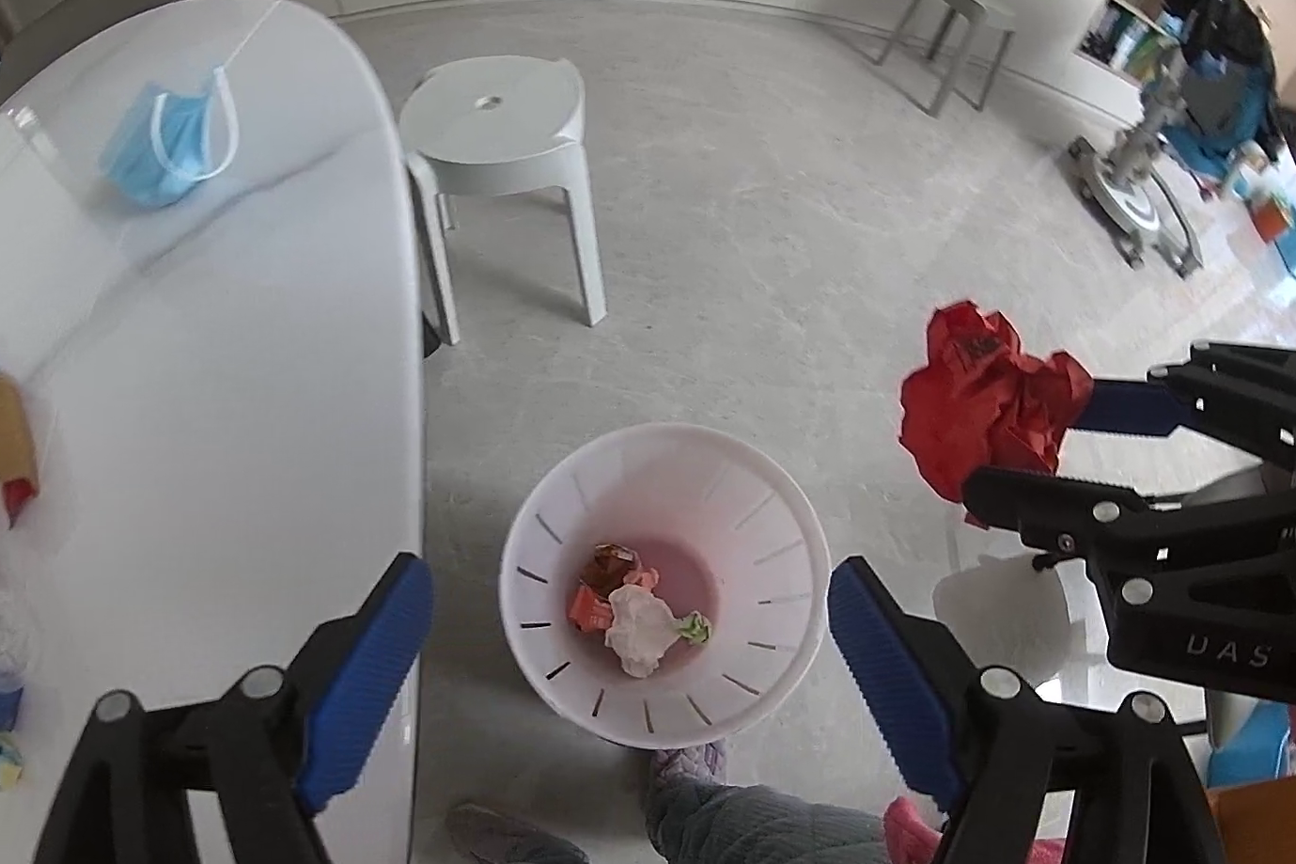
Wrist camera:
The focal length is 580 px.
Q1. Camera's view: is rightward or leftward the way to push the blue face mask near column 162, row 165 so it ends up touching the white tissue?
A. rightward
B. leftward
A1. A.

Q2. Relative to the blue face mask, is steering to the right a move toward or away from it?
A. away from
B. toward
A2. A.

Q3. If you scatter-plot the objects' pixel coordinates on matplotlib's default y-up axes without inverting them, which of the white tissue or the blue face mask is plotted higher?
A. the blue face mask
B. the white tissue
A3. B.

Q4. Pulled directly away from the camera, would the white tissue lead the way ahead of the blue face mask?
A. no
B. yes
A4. B.

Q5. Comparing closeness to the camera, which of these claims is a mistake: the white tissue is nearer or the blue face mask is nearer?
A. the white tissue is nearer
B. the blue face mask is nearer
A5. A.

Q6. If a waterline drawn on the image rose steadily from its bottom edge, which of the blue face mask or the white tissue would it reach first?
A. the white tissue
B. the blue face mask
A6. A.

